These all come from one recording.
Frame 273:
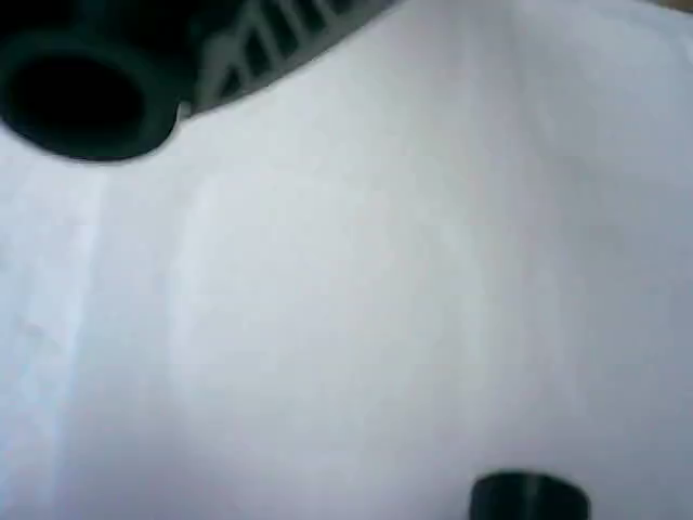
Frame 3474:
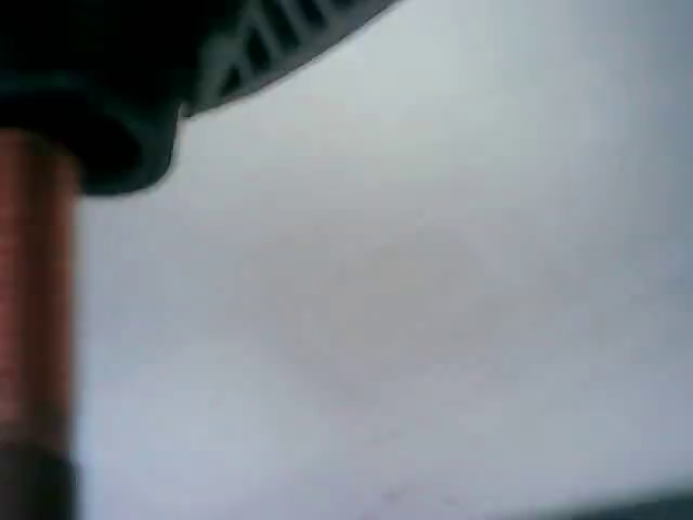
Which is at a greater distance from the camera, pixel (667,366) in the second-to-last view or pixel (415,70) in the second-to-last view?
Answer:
The farther one is pixel (415,70) in the second-to-last view.
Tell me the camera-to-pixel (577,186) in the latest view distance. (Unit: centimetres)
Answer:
Approximately 14.0 centimetres.
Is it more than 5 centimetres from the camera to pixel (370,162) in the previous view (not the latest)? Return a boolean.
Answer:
true
